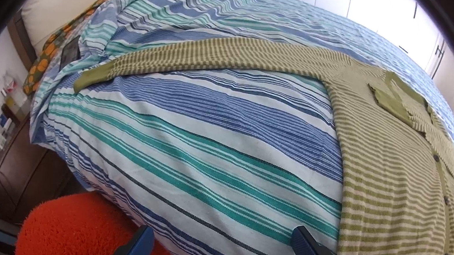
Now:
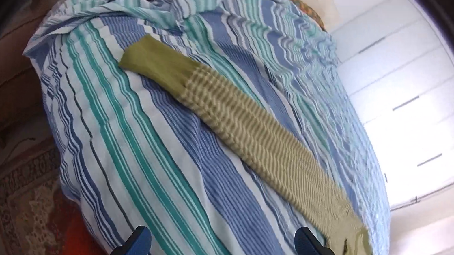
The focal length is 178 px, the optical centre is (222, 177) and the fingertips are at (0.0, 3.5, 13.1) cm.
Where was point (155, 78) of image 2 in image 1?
[93, 82]
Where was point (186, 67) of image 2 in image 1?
[110, 65]
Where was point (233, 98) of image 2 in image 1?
[145, 54]
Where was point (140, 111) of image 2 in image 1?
[98, 101]
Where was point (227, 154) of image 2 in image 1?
[152, 76]
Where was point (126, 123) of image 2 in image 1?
[96, 113]
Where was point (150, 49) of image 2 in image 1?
[87, 75]
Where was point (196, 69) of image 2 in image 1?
[115, 61]
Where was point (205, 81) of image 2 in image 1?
[122, 61]
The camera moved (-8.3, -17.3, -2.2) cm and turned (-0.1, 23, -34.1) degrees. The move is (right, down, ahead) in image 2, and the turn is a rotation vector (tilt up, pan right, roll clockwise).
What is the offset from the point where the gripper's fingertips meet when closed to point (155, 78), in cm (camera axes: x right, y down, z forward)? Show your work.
In image 1: (93, 82)
Lens distortion: too large to triangulate
Depth by eye ≈ 15.4 cm
Right of the camera ≈ -6.9 cm
Down from the camera ≈ -10.2 cm
From the fingertips = (right, down, depth) - fingertips = (-6.9, -10.2, 15.4) - (0.0, 3.5, 13.1) = (-6.9, -13.7, 2.3) cm
Between the fingers? no
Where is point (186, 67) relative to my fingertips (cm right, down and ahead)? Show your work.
In image 1: (110, 65)
Lens distortion: too large to triangulate
Depth by eye ≈ 17.6 cm
Right of the camera ≈ -4.1 cm
Down from the camera ≈ -12.8 cm
From the fingertips = (right, down, depth) - fingertips = (-4.1, -12.8, 17.6) - (0.0, 3.5, 13.1) = (-4.1, -16.3, 4.5) cm
Between the fingers? no
